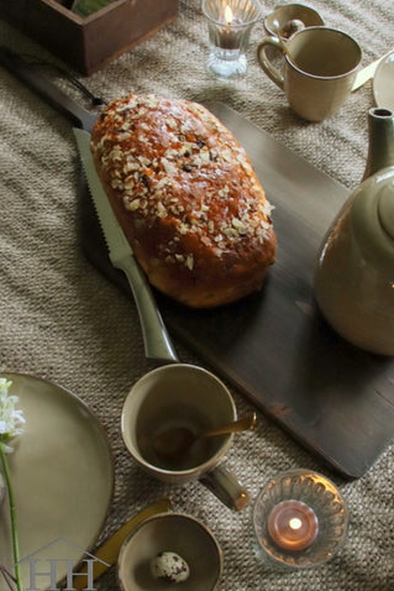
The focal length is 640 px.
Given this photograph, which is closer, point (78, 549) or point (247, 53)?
point (78, 549)

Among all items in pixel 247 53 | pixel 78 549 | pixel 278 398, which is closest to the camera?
pixel 78 549

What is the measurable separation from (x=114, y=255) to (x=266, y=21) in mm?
508

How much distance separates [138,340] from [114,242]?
4.6 inches

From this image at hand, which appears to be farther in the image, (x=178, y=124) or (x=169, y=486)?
(x=178, y=124)

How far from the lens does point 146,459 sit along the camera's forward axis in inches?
23.2

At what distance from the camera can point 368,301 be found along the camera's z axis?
605 millimetres

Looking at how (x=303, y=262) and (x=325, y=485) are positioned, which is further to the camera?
(x=303, y=262)

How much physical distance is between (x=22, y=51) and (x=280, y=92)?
0.40 metres

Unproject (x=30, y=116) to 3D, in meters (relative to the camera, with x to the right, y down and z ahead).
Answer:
(-0.24, -0.26, 0.93)

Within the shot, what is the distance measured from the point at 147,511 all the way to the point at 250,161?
0.48 m

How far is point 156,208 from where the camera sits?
703mm

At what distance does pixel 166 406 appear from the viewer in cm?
61

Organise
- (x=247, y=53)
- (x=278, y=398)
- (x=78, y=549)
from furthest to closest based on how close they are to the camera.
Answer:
(x=247, y=53) → (x=278, y=398) → (x=78, y=549)

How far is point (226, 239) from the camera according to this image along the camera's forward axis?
27.3 inches

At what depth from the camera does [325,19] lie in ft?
3.52

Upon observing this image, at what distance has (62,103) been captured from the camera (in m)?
0.92

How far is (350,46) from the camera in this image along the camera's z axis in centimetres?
90

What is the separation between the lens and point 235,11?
1019 millimetres

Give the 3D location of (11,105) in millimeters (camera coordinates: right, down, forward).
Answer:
(-268, -274, 943)

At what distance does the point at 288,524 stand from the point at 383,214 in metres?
0.29

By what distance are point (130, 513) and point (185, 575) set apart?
0.09m

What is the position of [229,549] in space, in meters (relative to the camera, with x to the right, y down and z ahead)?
(0.03, 0.23, 0.58)
